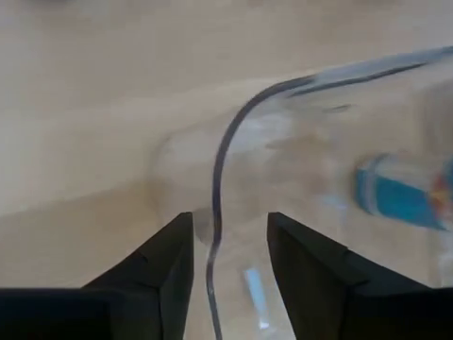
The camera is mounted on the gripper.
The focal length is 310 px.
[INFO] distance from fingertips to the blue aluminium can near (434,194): 185 mm
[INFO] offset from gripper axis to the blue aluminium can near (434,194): right by 153 mm, then down by 32 mm
